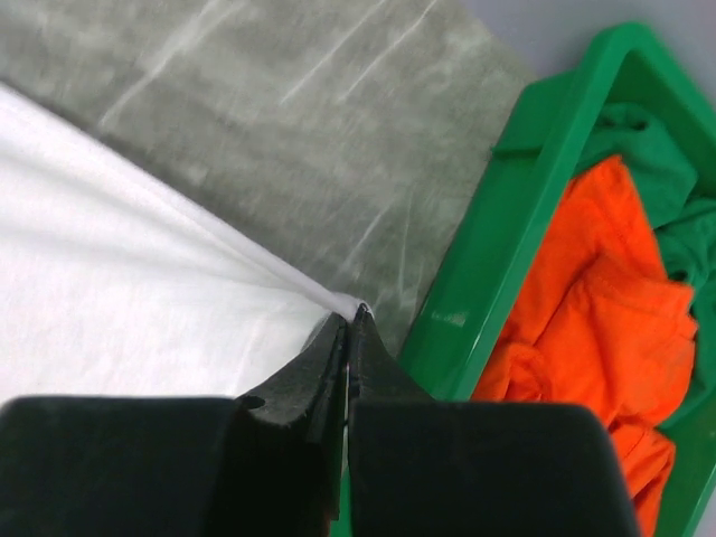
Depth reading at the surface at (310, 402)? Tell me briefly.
Roughly 0.075 m.
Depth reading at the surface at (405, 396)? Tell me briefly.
Roughly 0.079 m.
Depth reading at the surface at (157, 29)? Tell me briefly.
Roughly 0.162 m.
